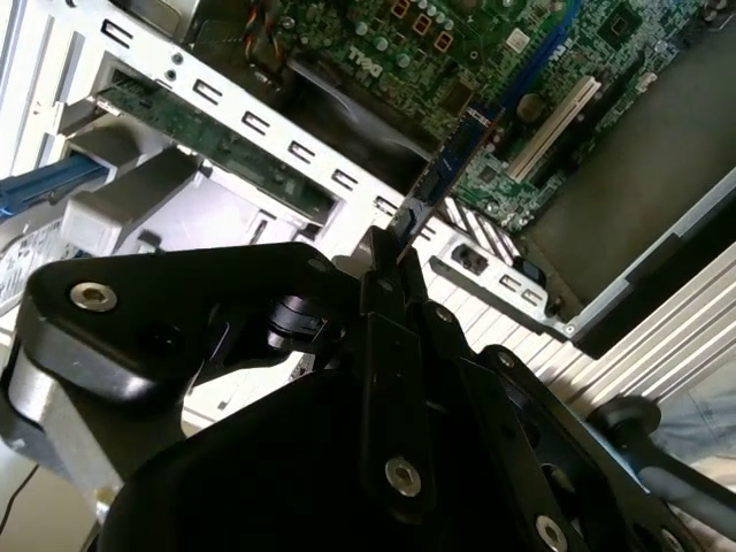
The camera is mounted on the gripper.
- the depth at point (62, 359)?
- ~0.067 m
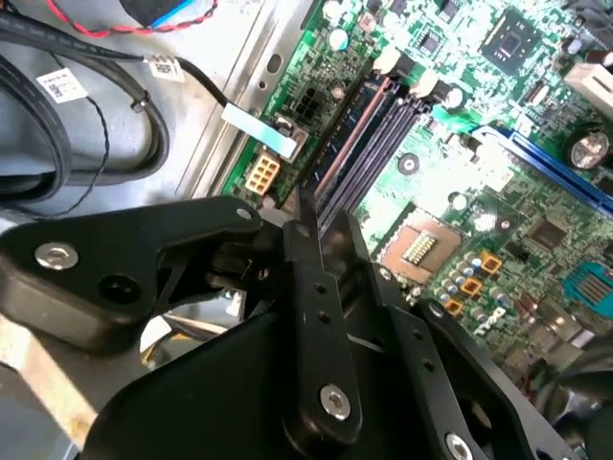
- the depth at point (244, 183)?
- ~0.199 m
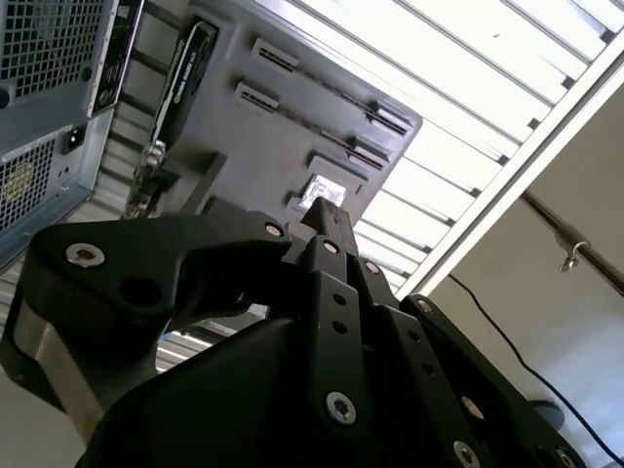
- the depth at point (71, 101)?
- ~0.260 m
